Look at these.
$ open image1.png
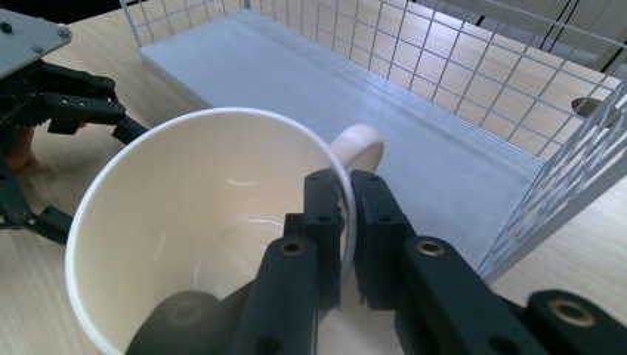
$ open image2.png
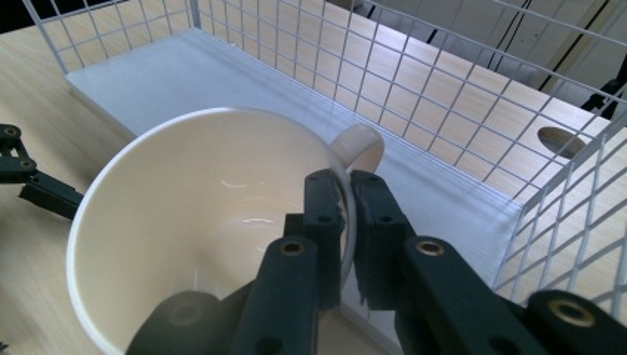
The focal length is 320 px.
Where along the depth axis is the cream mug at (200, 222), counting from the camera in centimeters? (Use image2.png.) 17 cm.
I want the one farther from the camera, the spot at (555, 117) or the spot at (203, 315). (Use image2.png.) The spot at (555, 117).
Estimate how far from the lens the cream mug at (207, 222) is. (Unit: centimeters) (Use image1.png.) 18 cm.
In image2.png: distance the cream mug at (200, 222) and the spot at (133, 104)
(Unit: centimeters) 18 cm.
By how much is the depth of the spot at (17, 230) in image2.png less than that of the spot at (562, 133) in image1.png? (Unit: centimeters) 10 cm.
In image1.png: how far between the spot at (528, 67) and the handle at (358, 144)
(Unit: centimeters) 35 cm.
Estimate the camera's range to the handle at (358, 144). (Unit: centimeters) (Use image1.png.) 16 cm.
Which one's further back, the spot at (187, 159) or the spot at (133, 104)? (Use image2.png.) The spot at (133, 104).
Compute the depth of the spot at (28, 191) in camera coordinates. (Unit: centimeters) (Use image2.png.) 19 cm.
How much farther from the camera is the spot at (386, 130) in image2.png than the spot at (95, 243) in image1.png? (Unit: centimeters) 20 cm.
